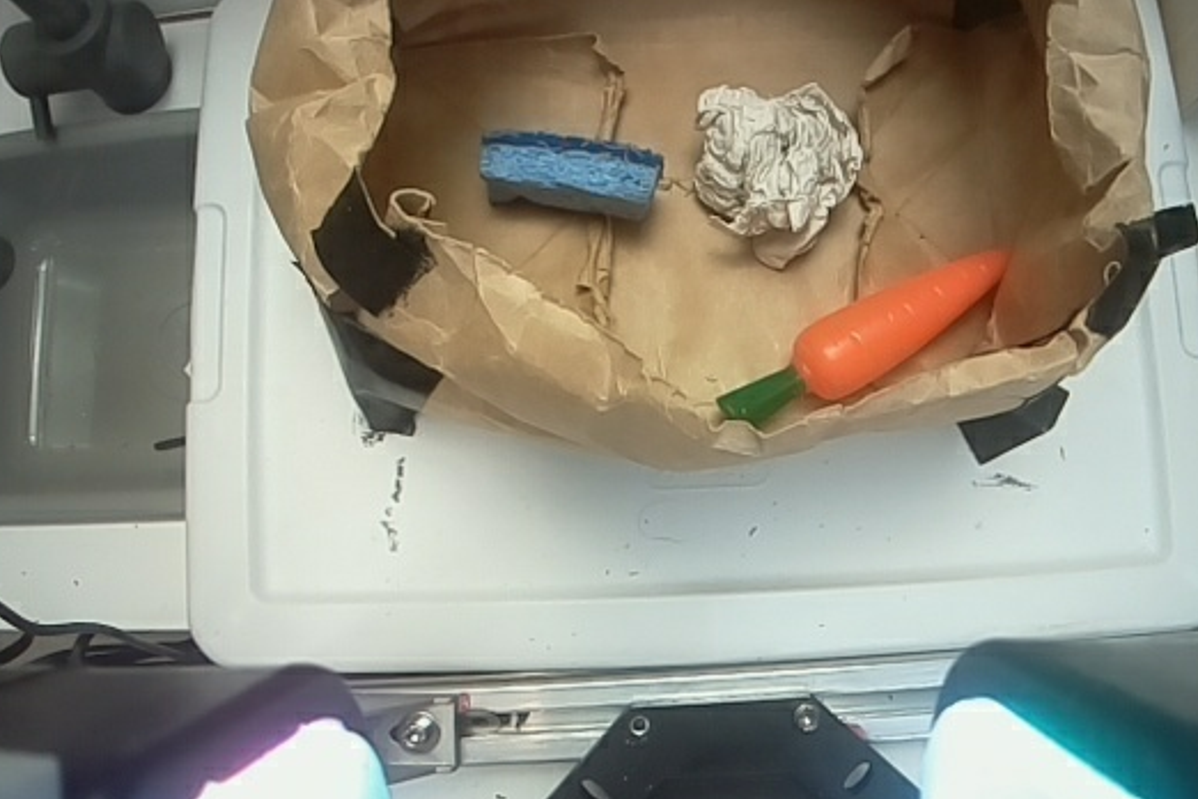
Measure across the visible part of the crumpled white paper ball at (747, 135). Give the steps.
True size ≈ 6.5 cm
Endpoints: (700, 95), (834, 210)
Apparent size = √((834 − 700)² + (210 − 95)²) = 177 px
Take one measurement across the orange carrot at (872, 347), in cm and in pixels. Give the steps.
True size ≈ 2.8 cm
Endpoints: (847, 305), (887, 372)
Apparent size = √((887 − 847)² + (372 − 305)²) = 78 px
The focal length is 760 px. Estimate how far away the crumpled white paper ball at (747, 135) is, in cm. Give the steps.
Depth = focal length × true size / apparent size = 760 × 6.5 / 177 = 27.9 cm
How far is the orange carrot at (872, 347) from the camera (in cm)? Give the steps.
Depth = focal length × true size / apparent size = 760 × 2.8 / 78 = 27.3 cm
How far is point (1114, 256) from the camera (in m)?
0.176
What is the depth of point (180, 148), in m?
0.342
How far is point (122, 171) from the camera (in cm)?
35.5
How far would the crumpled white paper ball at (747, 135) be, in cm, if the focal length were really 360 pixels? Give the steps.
Depth = focal length × true size / apparent size = 360 × 6.5 / 177 = 13.2 cm
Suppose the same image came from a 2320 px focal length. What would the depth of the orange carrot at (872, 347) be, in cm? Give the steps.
Depth = focal length × true size / apparent size = 2320 × 2.8 / 78 = 83.3 cm
